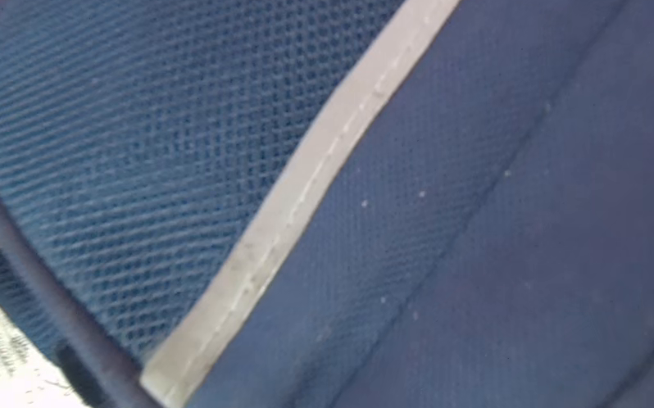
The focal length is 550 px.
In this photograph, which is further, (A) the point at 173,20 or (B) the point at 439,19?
(A) the point at 173,20

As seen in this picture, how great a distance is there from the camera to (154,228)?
99 millimetres

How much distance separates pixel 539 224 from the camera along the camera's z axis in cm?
7.1

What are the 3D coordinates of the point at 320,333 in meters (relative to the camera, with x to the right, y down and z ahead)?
(-0.001, 0.018, 0.084)

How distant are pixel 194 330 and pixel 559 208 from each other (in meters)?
0.058

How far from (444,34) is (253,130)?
3.5cm

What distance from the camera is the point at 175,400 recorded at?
0.088 meters

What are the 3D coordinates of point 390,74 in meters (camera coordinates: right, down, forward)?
(0.011, -0.020, 0.089)

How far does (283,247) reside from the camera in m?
0.090

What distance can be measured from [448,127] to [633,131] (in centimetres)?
2.6

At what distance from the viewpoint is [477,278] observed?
0.241ft

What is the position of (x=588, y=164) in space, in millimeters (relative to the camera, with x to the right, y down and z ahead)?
(35, -5, 70)

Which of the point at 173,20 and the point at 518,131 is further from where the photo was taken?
the point at 173,20

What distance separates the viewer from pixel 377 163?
0.283ft

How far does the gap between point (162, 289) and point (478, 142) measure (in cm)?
5.6

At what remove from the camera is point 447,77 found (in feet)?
0.275

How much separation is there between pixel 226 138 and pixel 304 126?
0.047 ft

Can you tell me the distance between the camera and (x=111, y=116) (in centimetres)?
10.8

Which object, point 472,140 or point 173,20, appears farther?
point 173,20

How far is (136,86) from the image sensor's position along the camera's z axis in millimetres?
108

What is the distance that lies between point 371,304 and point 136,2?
2.89 inches
